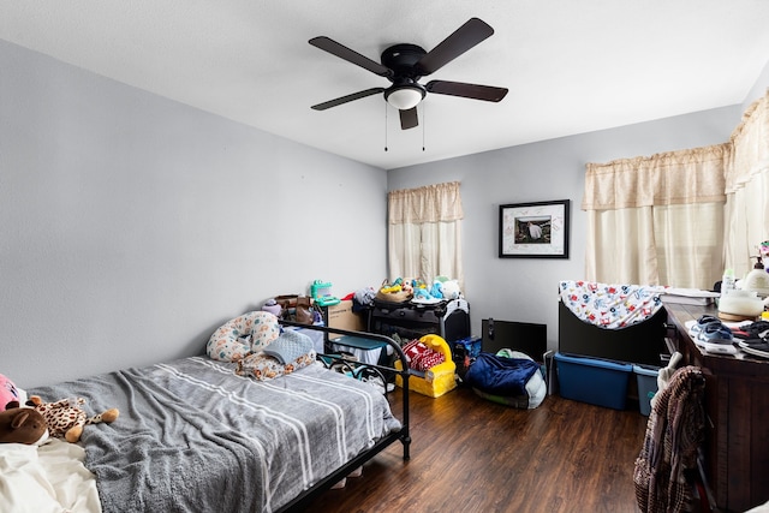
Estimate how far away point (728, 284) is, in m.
1.866
